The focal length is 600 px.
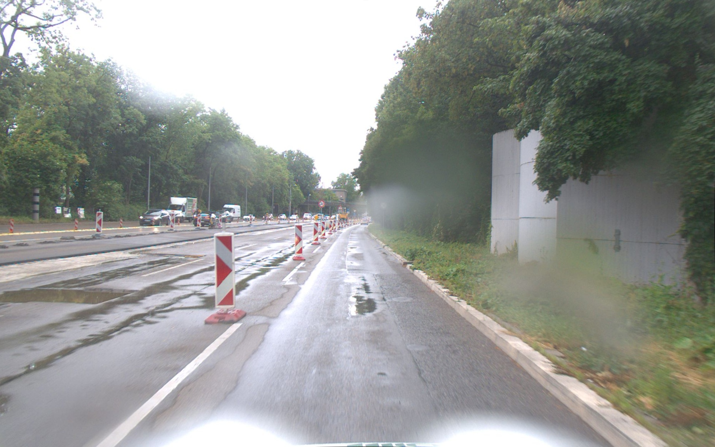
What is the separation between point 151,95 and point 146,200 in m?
15.2

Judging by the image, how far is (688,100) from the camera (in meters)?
10.3

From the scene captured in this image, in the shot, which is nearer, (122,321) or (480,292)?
(122,321)

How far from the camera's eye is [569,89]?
1091 centimetres

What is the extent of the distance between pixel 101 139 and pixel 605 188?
5343 centimetres

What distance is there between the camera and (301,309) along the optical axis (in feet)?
34.3

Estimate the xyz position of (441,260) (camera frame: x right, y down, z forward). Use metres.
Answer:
(2.46, 1.23, 18.86)

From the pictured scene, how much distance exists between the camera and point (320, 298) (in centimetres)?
1195

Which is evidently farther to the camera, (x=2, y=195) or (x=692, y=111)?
(x=2, y=195)

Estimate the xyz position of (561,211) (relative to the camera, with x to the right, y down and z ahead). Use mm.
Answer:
(4969, -207, 15109)

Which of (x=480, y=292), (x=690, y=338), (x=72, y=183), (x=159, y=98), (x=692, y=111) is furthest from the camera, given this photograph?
(x=159, y=98)

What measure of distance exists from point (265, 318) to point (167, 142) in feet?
223

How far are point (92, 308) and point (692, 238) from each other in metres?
10.2

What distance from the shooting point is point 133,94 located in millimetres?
64448

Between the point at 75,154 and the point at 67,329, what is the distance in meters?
48.2

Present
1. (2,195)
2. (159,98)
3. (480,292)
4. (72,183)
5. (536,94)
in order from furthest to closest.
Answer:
(159,98) → (72,183) → (2,195) → (536,94) → (480,292)

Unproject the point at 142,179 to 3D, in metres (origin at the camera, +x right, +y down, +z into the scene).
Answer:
(-26.02, -4.57, 70.85)

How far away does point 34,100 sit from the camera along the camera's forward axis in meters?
45.2

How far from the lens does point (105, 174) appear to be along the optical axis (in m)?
63.4

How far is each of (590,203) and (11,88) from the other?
35.8 metres

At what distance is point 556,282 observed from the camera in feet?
41.1

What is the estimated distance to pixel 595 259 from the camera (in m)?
14.4

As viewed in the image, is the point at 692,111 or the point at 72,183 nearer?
the point at 692,111
